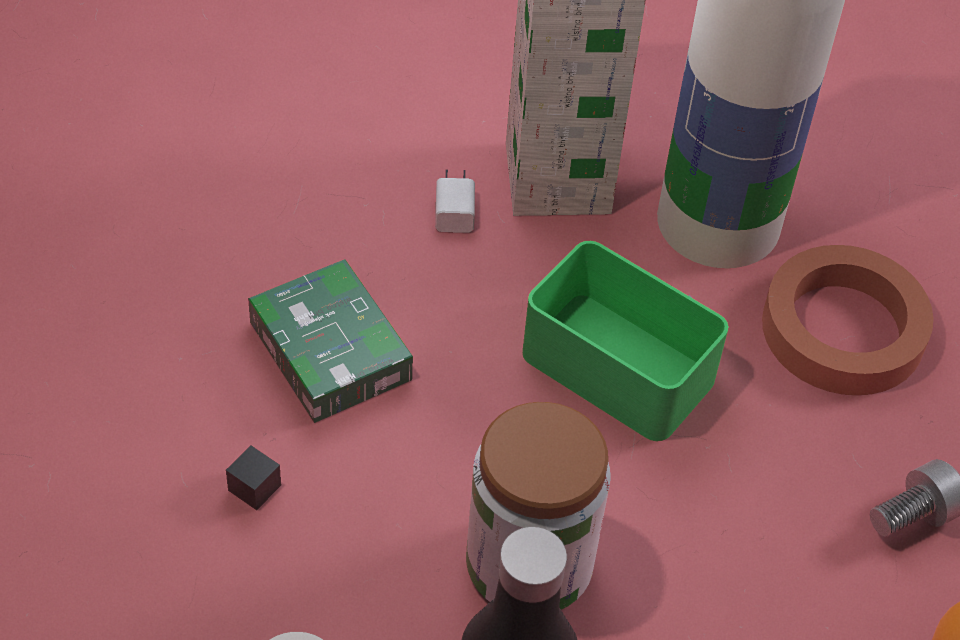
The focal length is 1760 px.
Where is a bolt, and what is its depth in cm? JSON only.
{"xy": [921, 499], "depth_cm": 107.9}
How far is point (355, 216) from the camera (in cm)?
123.6
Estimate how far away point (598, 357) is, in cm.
110.7
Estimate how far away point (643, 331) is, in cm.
118.1
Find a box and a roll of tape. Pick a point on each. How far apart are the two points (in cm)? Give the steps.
Box: pixel (330, 340), depth ≈ 113.2 cm
Roll of tape: pixel (832, 361), depth ≈ 114.6 cm
Gap across the image ≈ 32.6 cm
Depth gap = 114.6 - 113.2 = 1.4 cm
Straight-line distance = √(gap across the image² + depth gap²) = √(32.6² + 1.4²) = 32.6 cm
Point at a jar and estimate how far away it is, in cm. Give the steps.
Location: (540, 489)
Opposite edges: (471, 496), (604, 511)
Apparent size = √((604 - 471)² + (511 - 496)²) = 134 px
True size ≈ 7.5 cm
Distance from the camera = focal length × true size / apparent size = 1760 × 7.5 / 134 = 98.5 cm
